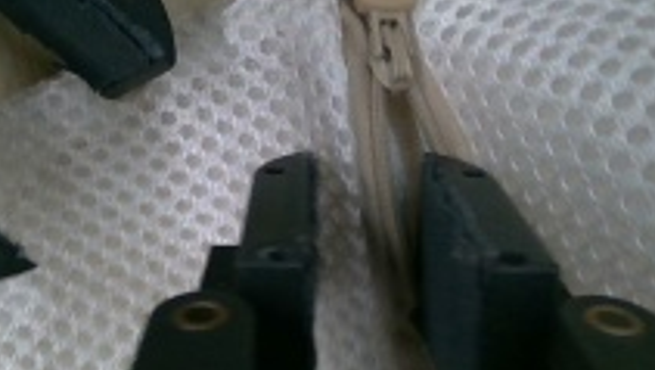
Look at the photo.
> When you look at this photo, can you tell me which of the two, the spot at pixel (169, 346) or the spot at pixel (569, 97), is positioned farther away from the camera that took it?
The spot at pixel (569, 97)
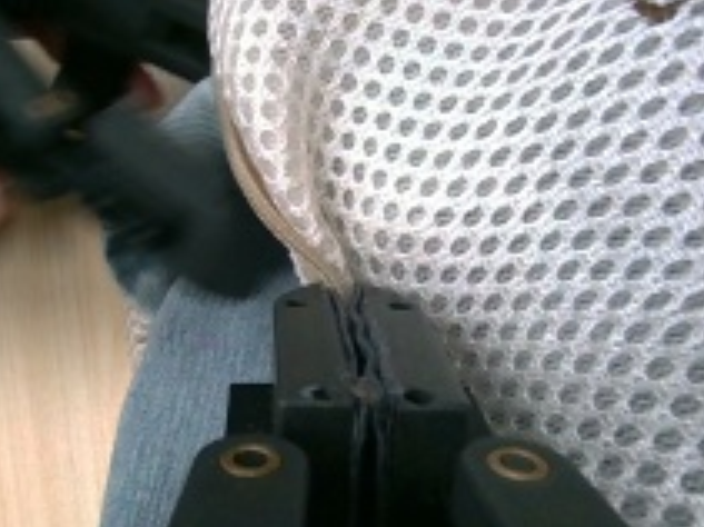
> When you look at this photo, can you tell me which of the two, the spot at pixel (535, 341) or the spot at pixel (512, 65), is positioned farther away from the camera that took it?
The spot at pixel (512, 65)
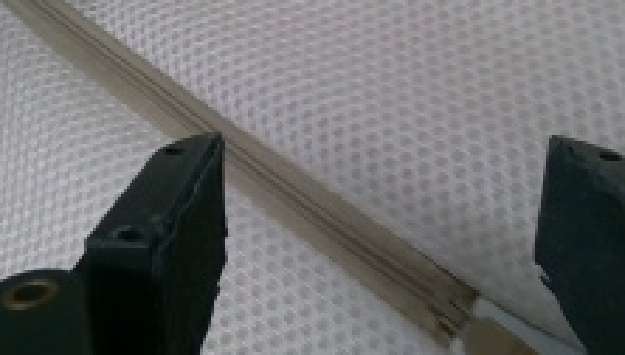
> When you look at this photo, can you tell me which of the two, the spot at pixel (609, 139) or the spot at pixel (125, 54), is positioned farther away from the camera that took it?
The spot at pixel (125, 54)
